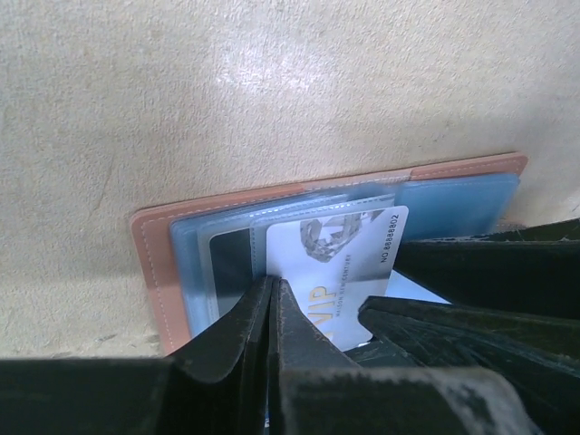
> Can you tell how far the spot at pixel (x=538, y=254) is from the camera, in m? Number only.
0.139
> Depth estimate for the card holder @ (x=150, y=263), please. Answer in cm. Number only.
13.6
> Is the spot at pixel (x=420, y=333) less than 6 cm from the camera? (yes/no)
no
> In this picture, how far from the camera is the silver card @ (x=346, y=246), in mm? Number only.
150
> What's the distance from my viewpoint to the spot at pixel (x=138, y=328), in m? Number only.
0.158
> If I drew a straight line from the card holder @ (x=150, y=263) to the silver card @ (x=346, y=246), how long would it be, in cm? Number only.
7.2
